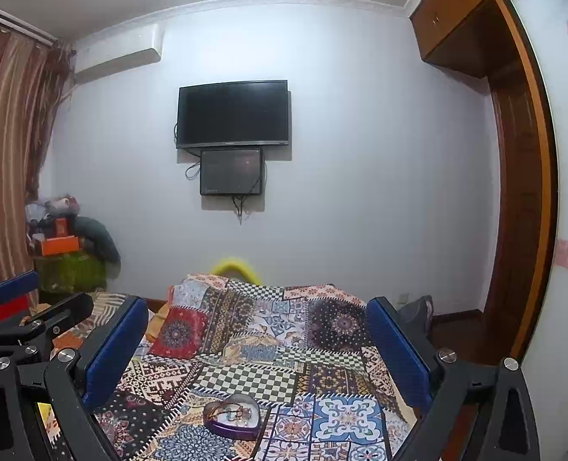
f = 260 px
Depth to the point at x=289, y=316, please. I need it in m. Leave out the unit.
0.95

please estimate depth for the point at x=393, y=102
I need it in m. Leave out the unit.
1.57

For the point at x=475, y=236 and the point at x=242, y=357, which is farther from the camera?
point at x=475, y=236

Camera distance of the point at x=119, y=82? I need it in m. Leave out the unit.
1.54

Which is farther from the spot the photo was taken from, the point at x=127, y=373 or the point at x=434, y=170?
point at x=434, y=170

